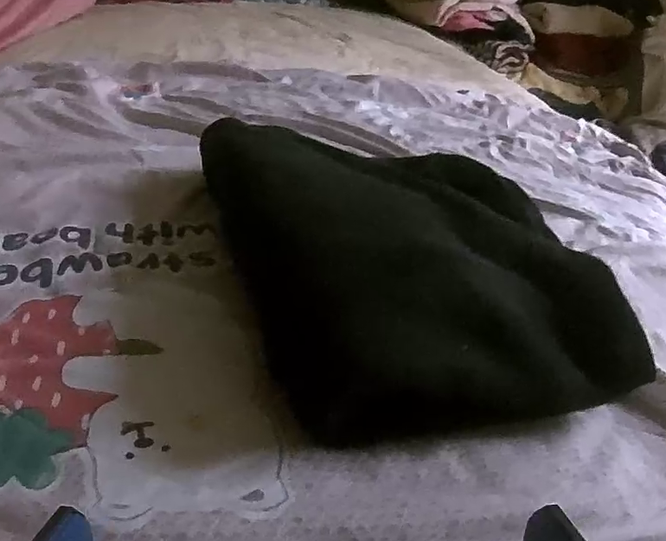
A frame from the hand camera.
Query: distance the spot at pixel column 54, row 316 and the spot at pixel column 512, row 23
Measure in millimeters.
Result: ~1772 millimeters
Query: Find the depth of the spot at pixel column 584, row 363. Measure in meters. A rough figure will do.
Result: ~0.23 meters
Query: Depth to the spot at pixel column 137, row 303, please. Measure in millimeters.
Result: ~259 millimeters
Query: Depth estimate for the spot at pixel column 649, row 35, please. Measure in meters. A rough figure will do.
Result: ~1.67 meters
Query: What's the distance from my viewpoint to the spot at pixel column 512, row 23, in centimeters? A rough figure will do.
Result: ~160 centimeters
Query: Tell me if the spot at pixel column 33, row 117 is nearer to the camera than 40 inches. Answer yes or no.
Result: Yes
